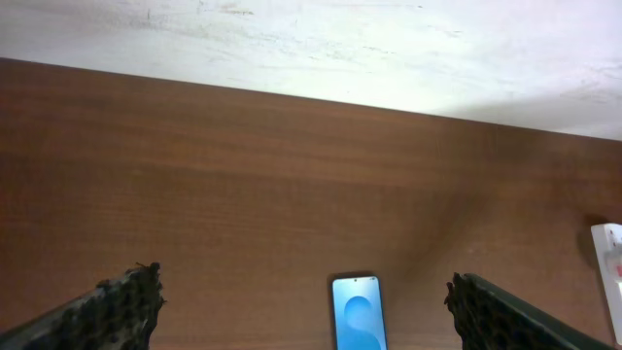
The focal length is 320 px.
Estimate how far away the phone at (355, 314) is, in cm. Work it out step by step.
Actual size: about 7.2 cm
Endpoints: (334, 316), (381, 312)
Size in pixels = sqrt((381 - 334)^2 + (316 - 312)^2) = 47 px
Distance from the camera = focal length * actual size / size in pixels = 320 * 7.2 / 47 = 49.0 cm
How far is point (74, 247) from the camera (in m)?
0.426
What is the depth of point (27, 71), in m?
0.484
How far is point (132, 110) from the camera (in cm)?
49.8
